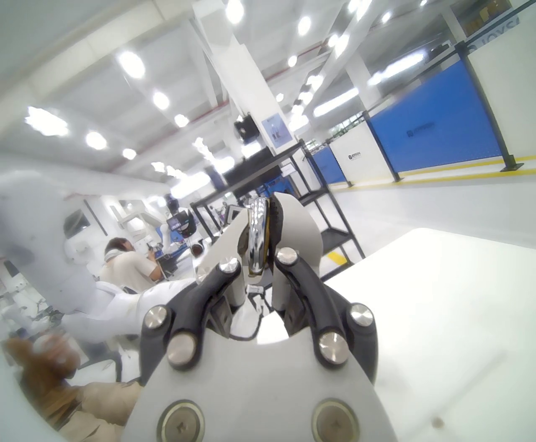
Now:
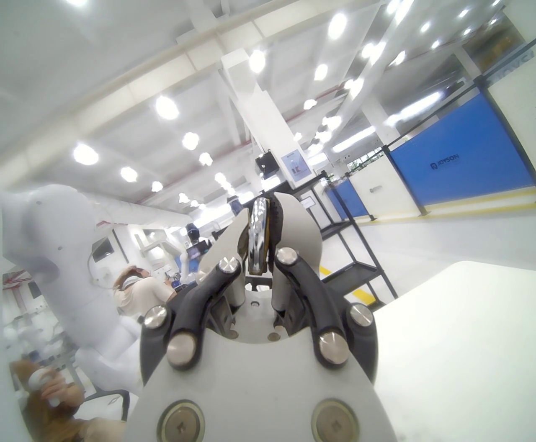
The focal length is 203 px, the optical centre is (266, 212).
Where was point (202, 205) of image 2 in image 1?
[180, 173]
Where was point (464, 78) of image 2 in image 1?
[449, 41]
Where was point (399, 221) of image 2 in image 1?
[374, 187]
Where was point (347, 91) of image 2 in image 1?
[331, 48]
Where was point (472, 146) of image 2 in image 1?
[448, 114]
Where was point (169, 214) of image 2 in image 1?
[145, 183]
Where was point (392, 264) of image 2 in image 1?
[363, 229]
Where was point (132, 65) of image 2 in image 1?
[90, 16]
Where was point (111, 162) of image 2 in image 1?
[76, 128]
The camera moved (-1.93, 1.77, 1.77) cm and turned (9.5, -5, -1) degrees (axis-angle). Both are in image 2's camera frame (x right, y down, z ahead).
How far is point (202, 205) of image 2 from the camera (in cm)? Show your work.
Same point in image 1: (180, 173)
Lens distortion: small
Without the rotation = (180, 173) rotated by (-9.5, 5, 1) degrees = (202, 207)
Parallax in y = 207 - 205 = 2 px, too small to triangulate
Depth by eye: about 652.2 cm
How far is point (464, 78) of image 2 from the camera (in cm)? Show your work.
Same point in image 1: (449, 41)
Lens distortion: too large to triangulate
Depth by eye: about 507.1 cm
